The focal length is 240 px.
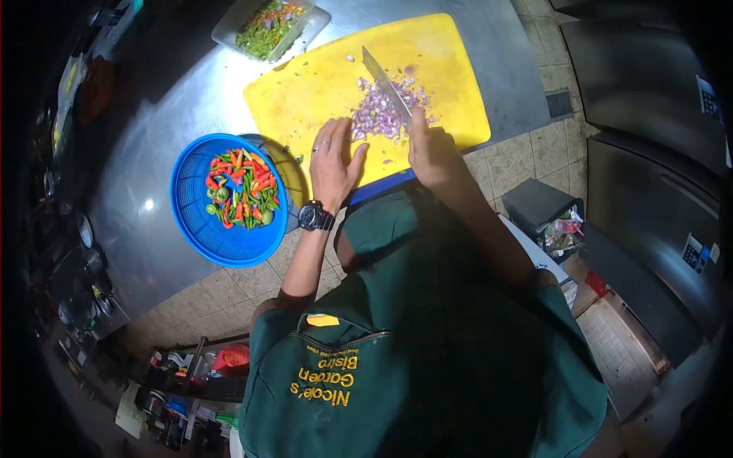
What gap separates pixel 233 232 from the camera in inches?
18.38

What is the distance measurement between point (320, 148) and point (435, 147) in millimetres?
197

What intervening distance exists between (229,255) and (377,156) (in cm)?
37.8

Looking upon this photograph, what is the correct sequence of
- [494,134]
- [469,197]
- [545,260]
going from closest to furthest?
[469,197], [494,134], [545,260]

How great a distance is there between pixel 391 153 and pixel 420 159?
150mm

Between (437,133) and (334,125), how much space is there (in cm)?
18.5

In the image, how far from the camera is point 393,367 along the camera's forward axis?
181mm

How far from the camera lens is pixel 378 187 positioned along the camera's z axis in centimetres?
47.6

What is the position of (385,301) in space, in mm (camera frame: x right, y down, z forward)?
(6, 78, 244)

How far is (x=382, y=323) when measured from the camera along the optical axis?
22.1 cm

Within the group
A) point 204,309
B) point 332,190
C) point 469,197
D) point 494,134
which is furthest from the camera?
point 204,309

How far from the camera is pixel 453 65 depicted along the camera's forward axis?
0.367 metres

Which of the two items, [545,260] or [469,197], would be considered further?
[545,260]

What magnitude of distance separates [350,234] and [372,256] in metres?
0.082

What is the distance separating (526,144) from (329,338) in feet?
5.250

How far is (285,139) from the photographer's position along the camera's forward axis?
0.407m

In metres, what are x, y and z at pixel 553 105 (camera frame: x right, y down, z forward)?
(1.230, -0.875, 1.142)

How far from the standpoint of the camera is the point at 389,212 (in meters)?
0.434

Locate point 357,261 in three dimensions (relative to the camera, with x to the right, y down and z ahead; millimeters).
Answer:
(-40, 57, 415)

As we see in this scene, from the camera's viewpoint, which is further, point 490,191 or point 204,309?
point 204,309

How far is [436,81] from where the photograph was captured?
38.1 cm

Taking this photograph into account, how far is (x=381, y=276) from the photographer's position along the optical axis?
11.05 inches

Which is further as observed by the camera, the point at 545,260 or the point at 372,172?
the point at 545,260
